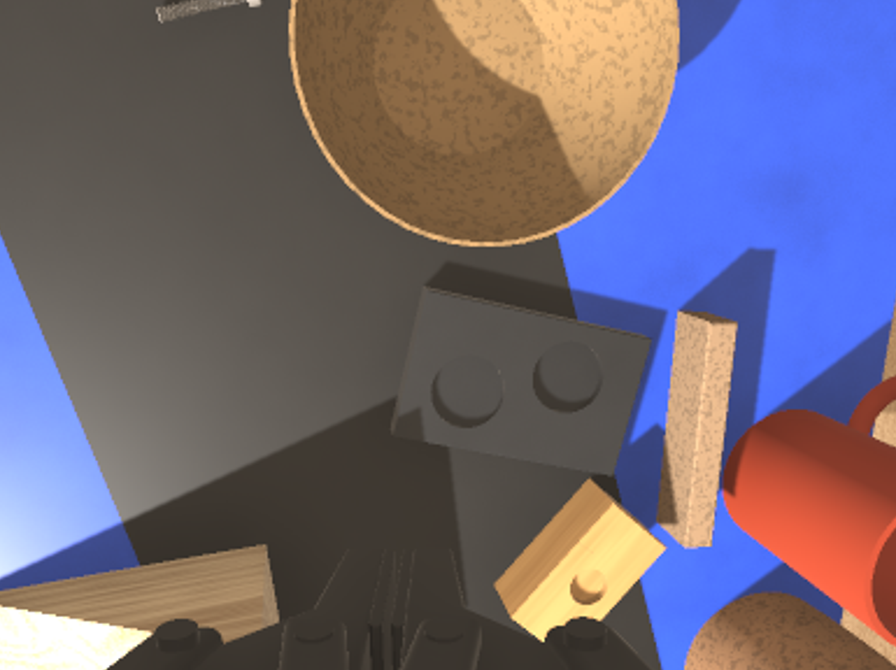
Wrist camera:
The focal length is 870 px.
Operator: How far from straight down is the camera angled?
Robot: 14 deg.
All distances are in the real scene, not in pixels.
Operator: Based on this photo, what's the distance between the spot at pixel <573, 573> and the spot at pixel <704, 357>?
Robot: 11.0 centimeters.
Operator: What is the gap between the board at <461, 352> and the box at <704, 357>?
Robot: 1.6 centimeters.
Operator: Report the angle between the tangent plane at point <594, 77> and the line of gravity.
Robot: 34 deg.
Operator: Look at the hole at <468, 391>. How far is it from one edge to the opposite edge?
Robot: 3.2 centimeters.
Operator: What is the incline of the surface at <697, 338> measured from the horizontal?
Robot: 89 deg.
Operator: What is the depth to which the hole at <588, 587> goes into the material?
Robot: 0.5 centimeters.
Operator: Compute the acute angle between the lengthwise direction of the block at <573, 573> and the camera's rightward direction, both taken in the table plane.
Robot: 48 deg.
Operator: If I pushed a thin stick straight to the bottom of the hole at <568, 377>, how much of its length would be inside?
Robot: 0.5 centimeters.
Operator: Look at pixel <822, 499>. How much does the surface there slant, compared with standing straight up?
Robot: 0 deg.
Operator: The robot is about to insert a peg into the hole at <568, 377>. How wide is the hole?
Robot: 3.2 centimeters.
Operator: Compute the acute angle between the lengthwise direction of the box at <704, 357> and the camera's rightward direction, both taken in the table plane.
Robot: 88 deg.
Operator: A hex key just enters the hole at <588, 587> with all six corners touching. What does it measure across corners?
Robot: 1.7 centimeters.
